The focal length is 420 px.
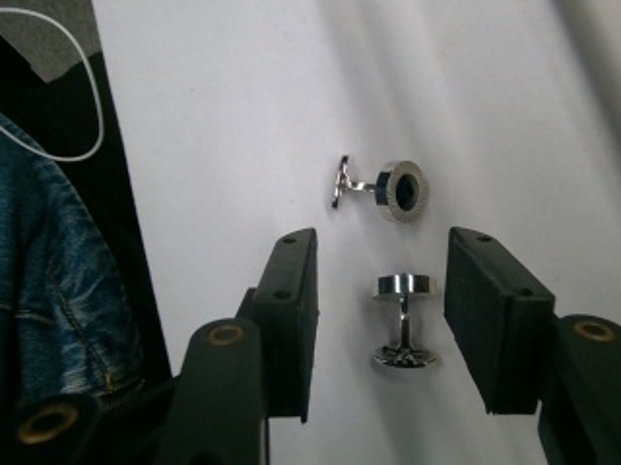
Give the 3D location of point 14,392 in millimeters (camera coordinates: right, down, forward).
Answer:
(-124, 67, 188)

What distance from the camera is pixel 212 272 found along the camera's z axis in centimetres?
14.0

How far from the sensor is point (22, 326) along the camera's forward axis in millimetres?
200

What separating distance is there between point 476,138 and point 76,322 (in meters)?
0.192

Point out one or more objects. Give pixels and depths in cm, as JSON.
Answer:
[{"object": "denim sleeve", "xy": [14, 254], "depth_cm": 20.5}]

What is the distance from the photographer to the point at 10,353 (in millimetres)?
191

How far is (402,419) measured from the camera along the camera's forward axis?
0.397ft

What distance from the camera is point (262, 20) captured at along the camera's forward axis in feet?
0.491

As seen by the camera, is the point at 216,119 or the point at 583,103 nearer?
the point at 583,103

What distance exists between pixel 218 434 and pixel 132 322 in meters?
0.197

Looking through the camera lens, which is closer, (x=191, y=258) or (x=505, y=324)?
(x=505, y=324)

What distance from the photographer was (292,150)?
0.140 m

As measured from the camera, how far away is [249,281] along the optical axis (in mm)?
137

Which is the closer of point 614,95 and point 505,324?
point 505,324

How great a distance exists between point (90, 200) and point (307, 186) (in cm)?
16.9

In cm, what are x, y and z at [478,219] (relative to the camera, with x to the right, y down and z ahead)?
(5.1, -0.4, 12.5)

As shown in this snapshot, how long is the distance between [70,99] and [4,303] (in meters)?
0.151

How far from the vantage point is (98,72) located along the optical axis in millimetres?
288
